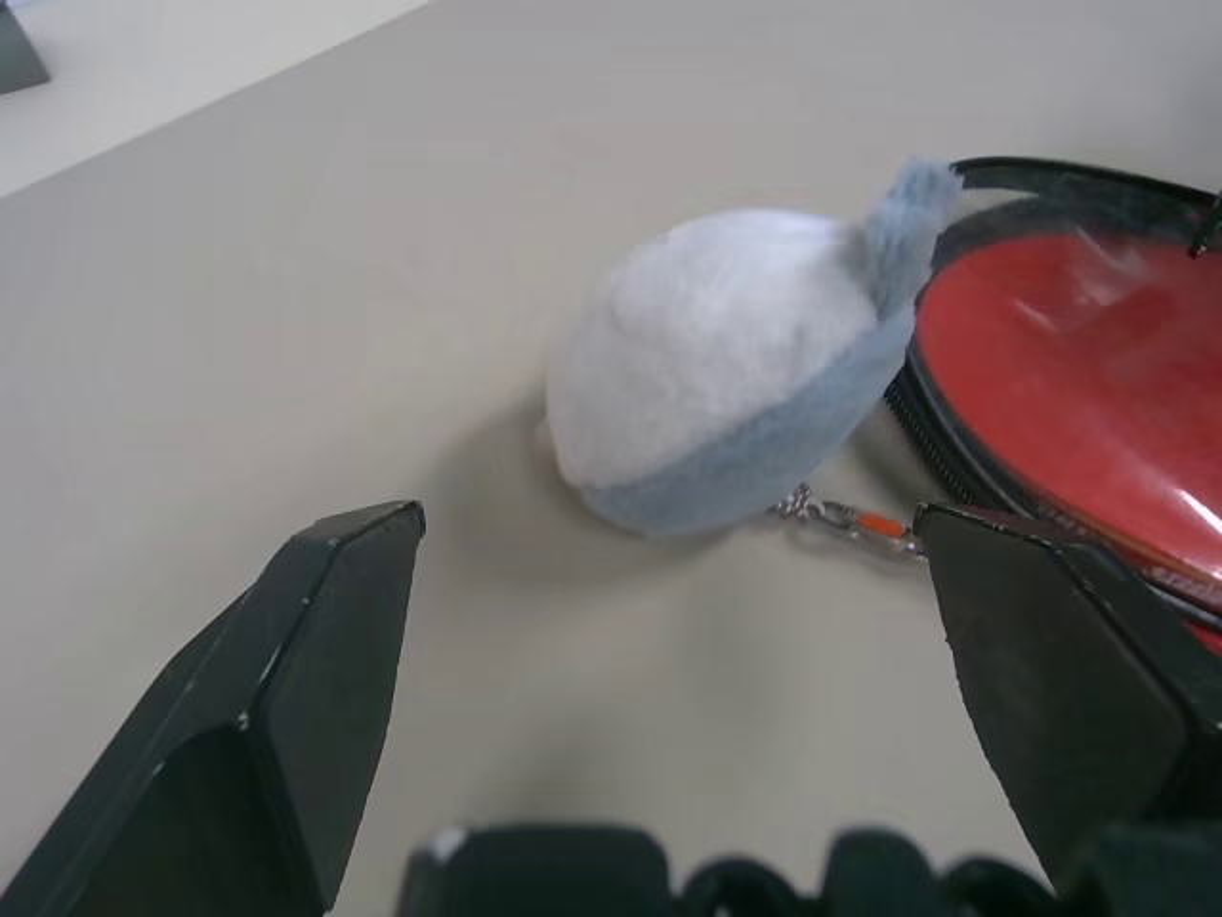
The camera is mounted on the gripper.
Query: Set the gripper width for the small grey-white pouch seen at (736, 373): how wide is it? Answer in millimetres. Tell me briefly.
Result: Something like 55 mm.
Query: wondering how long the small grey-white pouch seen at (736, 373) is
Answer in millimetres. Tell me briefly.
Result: 91 mm.
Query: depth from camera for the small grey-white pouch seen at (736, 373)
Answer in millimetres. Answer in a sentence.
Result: It's roughly 138 mm from the lens.
